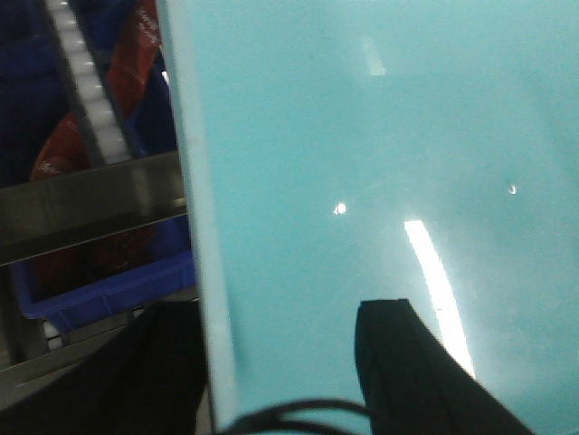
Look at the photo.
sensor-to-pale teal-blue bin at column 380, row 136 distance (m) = 0.21
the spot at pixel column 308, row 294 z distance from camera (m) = 0.19
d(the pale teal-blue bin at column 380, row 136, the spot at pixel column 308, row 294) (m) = 0.08
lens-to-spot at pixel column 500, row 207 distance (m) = 0.21
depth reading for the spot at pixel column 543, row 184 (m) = 0.22
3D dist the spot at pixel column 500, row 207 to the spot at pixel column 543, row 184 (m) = 0.03
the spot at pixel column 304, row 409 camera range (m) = 0.17
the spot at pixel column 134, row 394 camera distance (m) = 0.08
